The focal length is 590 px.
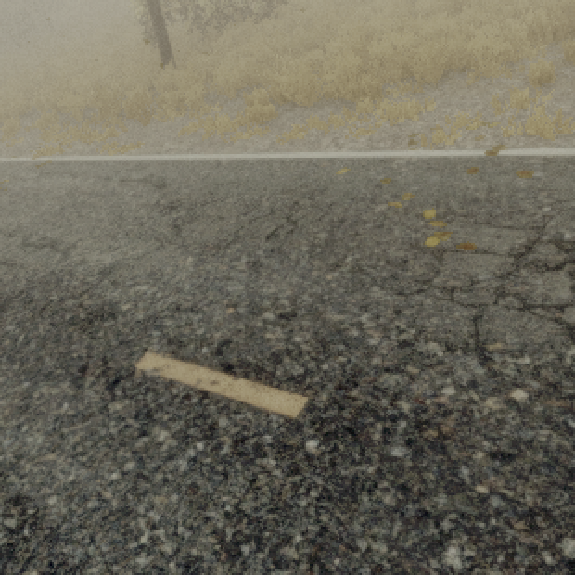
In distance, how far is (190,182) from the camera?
7433 millimetres

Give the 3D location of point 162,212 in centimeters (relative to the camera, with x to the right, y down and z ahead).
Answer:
(-151, -91, 687)

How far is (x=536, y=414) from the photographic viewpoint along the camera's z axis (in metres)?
3.44

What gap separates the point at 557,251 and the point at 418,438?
1.94 m

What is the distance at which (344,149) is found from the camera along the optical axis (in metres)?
7.37

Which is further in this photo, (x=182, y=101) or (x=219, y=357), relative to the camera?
(x=182, y=101)

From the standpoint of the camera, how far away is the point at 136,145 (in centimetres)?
957

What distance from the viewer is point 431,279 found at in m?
4.59

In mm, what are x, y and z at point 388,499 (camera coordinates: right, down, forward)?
(500, 1079, 3251)

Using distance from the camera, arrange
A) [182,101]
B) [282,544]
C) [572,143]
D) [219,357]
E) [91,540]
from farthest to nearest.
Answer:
[182,101] > [572,143] > [219,357] > [91,540] > [282,544]

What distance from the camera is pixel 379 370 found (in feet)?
13.1

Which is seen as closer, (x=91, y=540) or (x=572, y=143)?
(x=91, y=540)

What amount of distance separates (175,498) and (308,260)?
236 cm

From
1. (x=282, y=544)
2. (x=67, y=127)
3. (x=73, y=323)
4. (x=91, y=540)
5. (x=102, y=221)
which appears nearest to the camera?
(x=282, y=544)

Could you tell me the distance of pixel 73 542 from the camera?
3.52m

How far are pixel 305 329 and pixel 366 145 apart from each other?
3581mm

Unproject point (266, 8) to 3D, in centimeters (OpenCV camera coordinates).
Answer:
(-57, -695, 1415)

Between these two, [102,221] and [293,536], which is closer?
[293,536]

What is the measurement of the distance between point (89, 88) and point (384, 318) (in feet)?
39.0

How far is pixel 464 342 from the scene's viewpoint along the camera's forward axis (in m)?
3.99

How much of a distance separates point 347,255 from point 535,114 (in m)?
3.30

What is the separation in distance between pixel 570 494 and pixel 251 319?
2449mm

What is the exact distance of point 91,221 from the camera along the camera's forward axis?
23.6 feet
